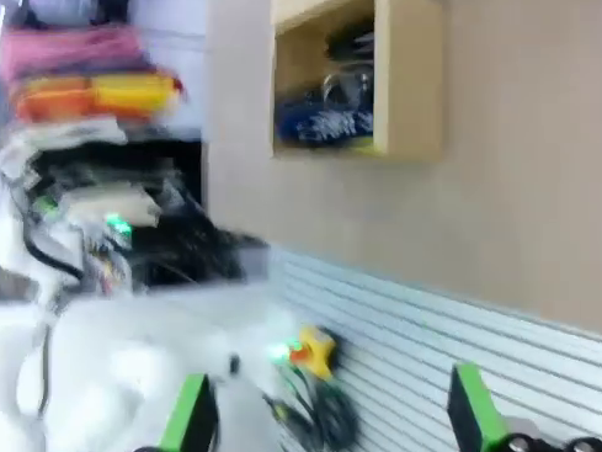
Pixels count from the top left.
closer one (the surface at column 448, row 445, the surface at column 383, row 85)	surface at column 383, row 85
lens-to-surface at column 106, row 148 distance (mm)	1829
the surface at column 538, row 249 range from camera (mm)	371
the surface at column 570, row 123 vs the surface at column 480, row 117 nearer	surface at column 570, row 123
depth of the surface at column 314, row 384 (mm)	898
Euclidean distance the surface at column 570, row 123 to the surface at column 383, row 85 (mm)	182
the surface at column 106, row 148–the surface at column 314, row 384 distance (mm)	1457
